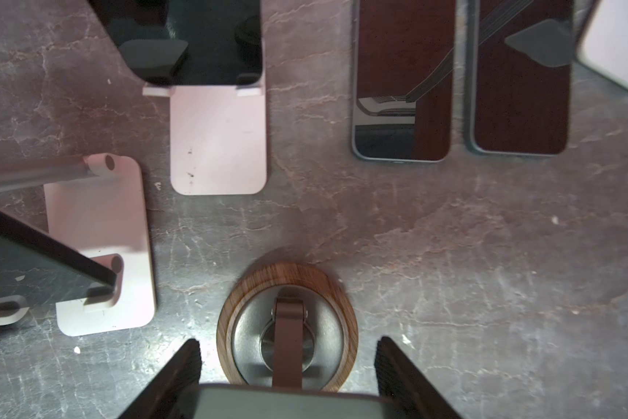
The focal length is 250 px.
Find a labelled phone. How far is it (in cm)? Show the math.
Position in the image: (401, 114)
Edge pixels: (354, 78), (451, 81)
Size in pixels = √((451 - 354)² + (81 - 78)²) = 97 px
Actual size ≈ 7.0 cm
Distance = focal length · actual size / size in pixels = 250 · 7.0 / 97 = 18.0 cm
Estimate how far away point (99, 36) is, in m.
0.180
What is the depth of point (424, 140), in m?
0.175
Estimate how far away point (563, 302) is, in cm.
18.1
